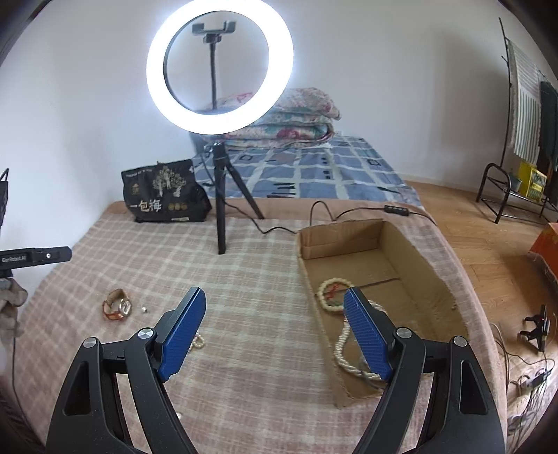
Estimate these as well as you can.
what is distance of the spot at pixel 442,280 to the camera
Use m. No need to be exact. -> Close to 0.21 metres.
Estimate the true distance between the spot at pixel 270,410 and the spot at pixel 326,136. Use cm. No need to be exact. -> Approximately 109 centimetres.
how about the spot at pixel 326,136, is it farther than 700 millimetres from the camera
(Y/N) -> Y
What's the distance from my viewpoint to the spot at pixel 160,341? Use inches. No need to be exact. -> Roughly 3 inches from the viewpoint.
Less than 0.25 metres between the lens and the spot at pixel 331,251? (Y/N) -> N
